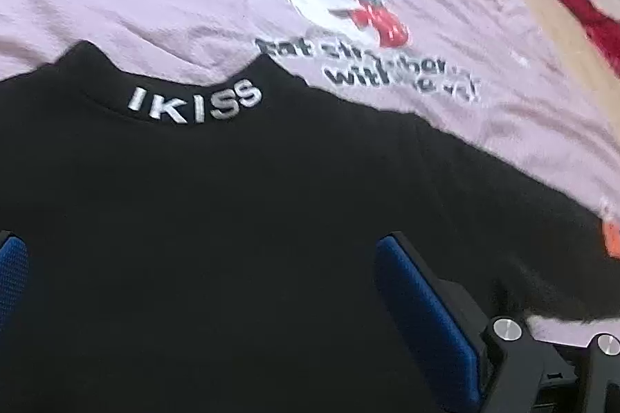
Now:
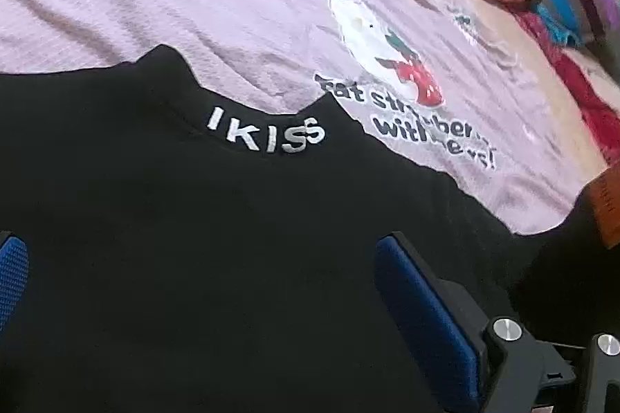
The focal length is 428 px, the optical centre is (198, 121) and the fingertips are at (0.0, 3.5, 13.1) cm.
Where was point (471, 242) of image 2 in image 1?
[450, 187]
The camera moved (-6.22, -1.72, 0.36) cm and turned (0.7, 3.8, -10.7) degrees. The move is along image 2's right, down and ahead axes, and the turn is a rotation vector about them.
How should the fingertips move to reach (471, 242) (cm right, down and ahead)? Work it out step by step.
In image 1: (450, 187)
Lens distortion: too large to triangulate
Estimated depth ≈ 27.5 cm
Right of the camera ≈ 21.4 cm
Down from the camera ≈ 9.5 cm
Offset = (right, down, depth) − fingertips = (21.4, 9.5, 27.5) − (0.0, 3.5, 13.1) = (21.4, 6.0, 14.4) cm
Between the fingers? no
